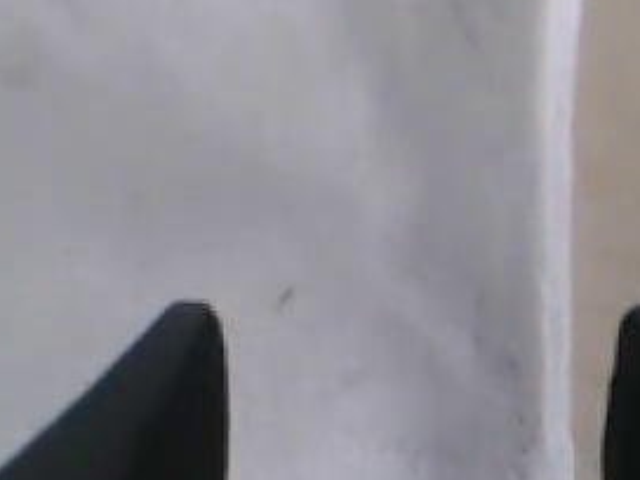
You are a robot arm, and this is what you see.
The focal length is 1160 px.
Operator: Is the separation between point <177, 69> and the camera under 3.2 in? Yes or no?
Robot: no
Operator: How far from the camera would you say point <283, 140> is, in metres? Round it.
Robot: 0.15 m
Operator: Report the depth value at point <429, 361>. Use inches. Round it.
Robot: 6 in
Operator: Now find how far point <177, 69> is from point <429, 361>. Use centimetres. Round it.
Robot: 5 cm
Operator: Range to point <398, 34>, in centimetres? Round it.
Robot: 14 cm
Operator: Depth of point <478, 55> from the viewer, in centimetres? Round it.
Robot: 14 cm
